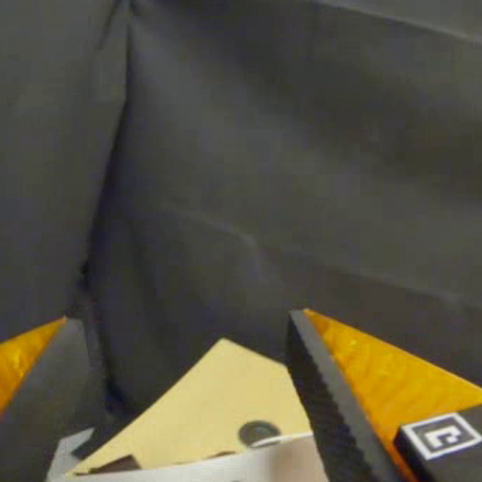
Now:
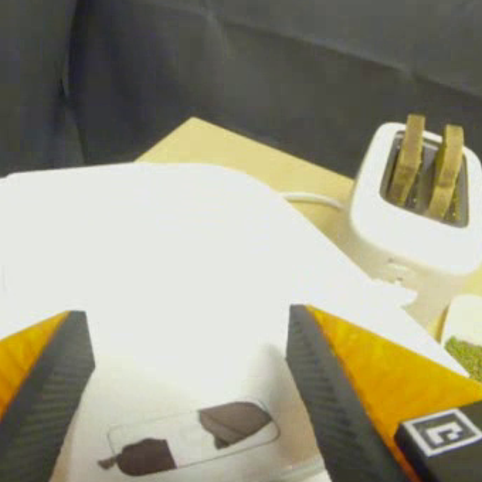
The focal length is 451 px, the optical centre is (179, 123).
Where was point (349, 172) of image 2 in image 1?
hidden
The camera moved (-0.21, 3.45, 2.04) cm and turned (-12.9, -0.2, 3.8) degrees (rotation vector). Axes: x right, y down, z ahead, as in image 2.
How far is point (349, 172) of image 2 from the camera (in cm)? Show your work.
Match in image 1: hidden, so can't triangulate
Depth ~ 68.4 cm
